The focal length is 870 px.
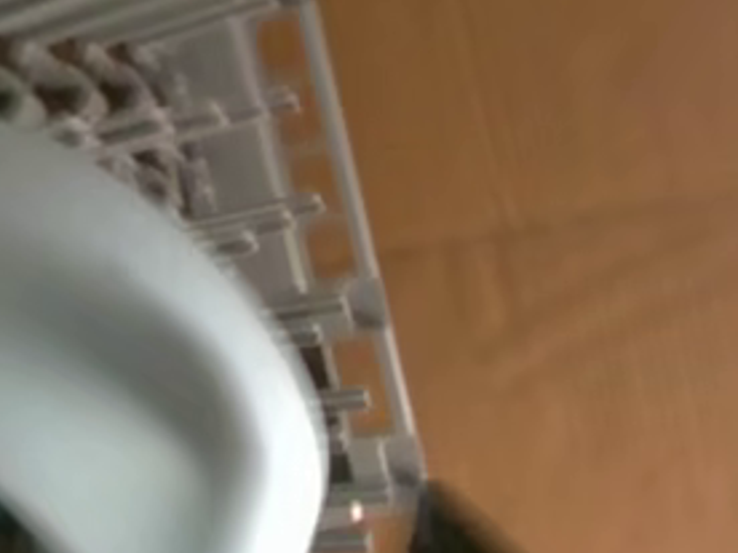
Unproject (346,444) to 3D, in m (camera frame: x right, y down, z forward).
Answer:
(-0.016, 0.101, 0.534)

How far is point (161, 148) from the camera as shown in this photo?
44.5 cm

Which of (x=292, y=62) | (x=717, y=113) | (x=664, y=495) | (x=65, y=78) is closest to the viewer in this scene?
(x=65, y=78)

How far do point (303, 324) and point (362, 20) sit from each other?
0.197 meters

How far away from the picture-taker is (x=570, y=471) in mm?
598

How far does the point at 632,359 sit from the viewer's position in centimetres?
57.5

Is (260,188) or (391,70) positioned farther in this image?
(391,70)

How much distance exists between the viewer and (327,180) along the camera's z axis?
1.649ft

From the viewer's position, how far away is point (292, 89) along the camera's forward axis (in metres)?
0.490

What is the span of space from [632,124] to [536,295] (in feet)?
0.386

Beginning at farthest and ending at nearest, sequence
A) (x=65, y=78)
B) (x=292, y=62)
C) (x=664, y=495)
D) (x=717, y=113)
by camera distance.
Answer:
(x=664, y=495), (x=717, y=113), (x=292, y=62), (x=65, y=78)

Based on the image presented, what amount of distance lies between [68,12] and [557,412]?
39.4cm

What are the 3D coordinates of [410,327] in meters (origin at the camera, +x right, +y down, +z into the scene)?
(0.025, 0.033, 0.596)

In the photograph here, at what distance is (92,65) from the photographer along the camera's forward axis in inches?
15.66

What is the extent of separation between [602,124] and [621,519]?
0.253m

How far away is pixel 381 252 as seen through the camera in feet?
1.927

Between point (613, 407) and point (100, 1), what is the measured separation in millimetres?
398

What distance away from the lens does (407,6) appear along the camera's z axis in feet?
1.788

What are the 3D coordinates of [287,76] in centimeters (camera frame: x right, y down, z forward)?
(-4.7, -11.4, 48.8)

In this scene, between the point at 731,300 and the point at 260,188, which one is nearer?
the point at 260,188

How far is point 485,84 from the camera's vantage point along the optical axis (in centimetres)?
55.1

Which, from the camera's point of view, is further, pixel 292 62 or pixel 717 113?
pixel 717 113

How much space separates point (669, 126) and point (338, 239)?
203mm
